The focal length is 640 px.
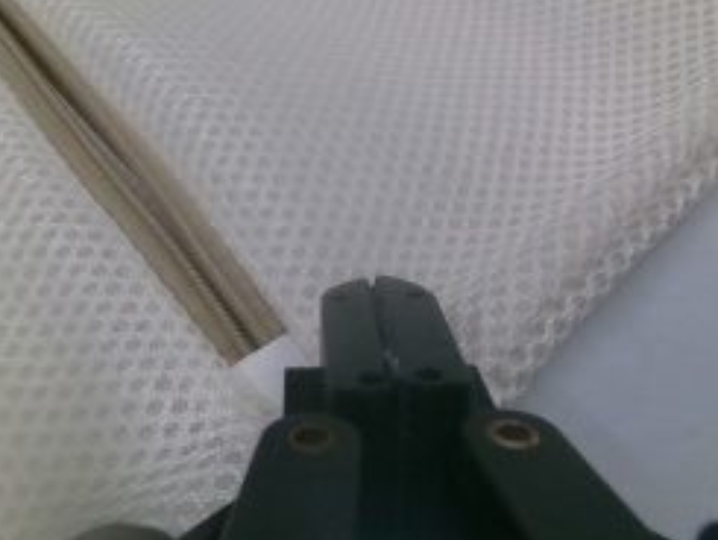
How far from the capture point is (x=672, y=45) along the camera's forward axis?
0.15 metres

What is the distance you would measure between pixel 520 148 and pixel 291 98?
2.14 inches

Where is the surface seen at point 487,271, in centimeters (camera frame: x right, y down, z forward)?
(2.0, 0.0, 10.3)

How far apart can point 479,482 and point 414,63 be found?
0.12 m

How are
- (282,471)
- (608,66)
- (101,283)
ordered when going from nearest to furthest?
(282,471), (101,283), (608,66)

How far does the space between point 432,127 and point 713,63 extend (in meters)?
0.06

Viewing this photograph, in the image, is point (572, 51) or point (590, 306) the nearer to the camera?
point (590, 306)

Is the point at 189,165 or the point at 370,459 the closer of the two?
the point at 370,459

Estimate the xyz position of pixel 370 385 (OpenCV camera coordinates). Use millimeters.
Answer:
(1, 14, 74)

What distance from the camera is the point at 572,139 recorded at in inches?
5.24

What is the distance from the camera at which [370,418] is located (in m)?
0.07

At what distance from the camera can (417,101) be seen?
14.8 centimetres

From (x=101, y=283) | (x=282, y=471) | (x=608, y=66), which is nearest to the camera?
(x=282, y=471)

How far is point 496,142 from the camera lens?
0.434 feet

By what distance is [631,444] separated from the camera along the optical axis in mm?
113

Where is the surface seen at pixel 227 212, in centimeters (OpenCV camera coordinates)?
(-2.4, -1.0, 11.6)

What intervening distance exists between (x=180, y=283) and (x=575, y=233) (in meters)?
0.07

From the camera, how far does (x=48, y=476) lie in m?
0.09

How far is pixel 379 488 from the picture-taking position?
7.5cm

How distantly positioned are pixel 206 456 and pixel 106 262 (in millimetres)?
38

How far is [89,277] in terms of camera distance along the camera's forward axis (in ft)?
0.33

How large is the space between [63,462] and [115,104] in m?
0.09
